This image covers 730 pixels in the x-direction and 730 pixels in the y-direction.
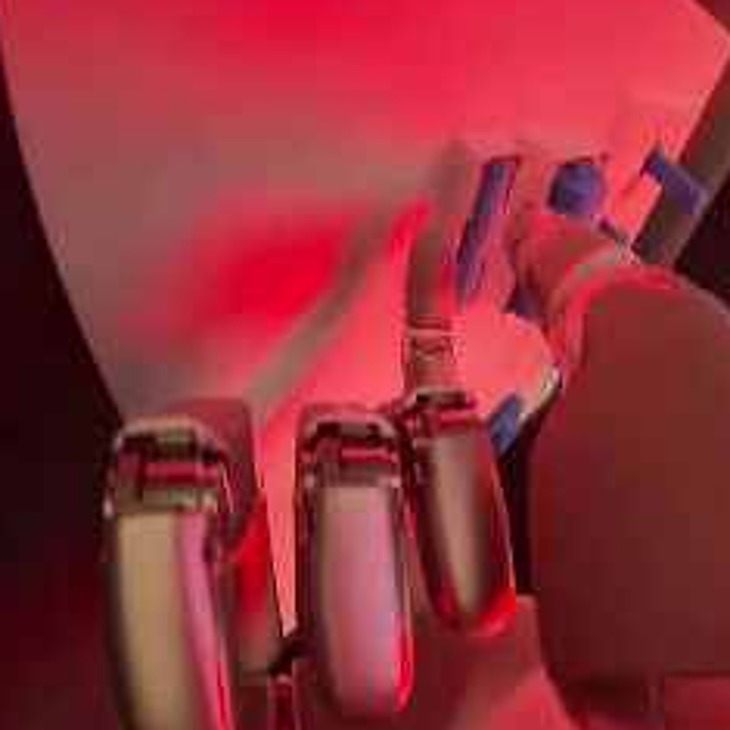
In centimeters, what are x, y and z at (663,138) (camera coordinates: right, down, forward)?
(19.4, -12.8, 21.7)

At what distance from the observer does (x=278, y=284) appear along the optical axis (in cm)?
12.1

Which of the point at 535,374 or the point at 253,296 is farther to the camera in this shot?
the point at 535,374

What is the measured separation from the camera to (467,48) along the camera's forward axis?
0.10 meters

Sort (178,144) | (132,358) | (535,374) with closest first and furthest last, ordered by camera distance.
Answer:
(178,144)
(132,358)
(535,374)

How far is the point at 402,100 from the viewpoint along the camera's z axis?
106mm

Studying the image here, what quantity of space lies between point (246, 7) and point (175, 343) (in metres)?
0.07

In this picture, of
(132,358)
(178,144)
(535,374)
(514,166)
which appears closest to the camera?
(178,144)

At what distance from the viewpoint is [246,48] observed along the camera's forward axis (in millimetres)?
77

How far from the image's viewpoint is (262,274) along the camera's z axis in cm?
11.6

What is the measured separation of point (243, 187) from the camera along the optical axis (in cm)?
9.7

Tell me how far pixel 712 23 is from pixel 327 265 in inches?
10.37

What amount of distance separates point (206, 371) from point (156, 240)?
3.9 centimetres

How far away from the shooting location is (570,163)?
0.439 ft

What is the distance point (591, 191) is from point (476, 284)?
0.05 meters

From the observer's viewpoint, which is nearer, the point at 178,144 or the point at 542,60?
the point at 178,144

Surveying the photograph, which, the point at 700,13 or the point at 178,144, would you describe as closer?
the point at 178,144

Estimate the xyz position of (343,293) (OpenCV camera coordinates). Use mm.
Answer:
(-7, -19, 141)

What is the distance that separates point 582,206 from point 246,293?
0.394ft

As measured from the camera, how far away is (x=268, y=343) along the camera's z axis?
0.436 feet

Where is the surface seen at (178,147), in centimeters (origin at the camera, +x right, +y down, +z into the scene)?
(-4.1, -3.5, 8.2)

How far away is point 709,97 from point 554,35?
0.818 ft

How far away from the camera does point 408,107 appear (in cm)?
10.8
